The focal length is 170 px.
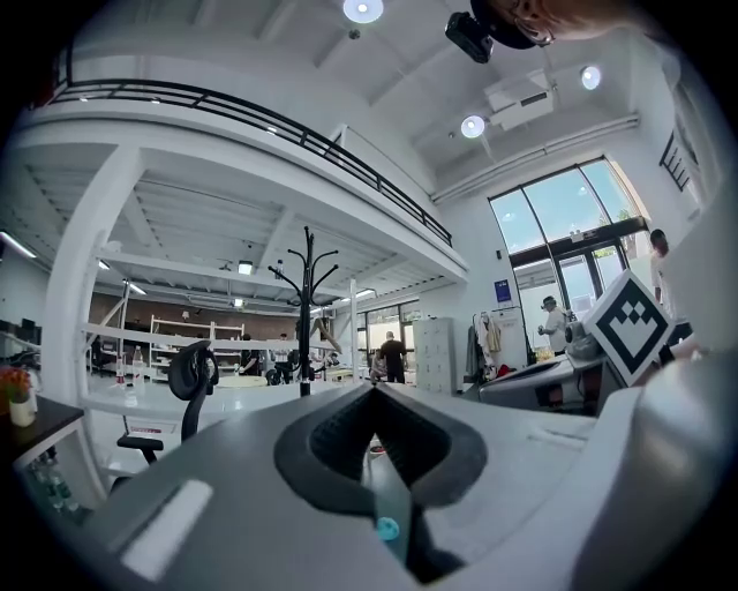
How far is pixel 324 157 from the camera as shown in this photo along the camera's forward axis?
1715 millimetres

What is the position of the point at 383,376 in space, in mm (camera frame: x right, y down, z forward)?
(327, 2038, 4020)

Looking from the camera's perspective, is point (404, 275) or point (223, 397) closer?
point (223, 397)

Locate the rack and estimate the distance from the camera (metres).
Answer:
(306, 313), 0.767 metres

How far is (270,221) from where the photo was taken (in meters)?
1.750

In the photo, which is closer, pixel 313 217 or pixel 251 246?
pixel 313 217

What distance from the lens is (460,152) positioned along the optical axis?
3.162 meters

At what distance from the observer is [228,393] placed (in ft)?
3.334

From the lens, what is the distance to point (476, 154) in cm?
308.3

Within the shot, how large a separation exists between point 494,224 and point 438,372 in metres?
3.343

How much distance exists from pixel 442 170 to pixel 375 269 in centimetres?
330.3

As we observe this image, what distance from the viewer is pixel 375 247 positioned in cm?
253.7

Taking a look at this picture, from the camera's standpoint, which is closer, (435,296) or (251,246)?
(251,246)

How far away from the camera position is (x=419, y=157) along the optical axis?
3.459 metres

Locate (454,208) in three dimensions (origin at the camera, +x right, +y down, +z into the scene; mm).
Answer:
(2054, -2077, 3723)

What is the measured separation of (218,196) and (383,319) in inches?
181.64

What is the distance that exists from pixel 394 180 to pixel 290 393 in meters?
3.583

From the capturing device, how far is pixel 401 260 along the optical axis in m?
2.688
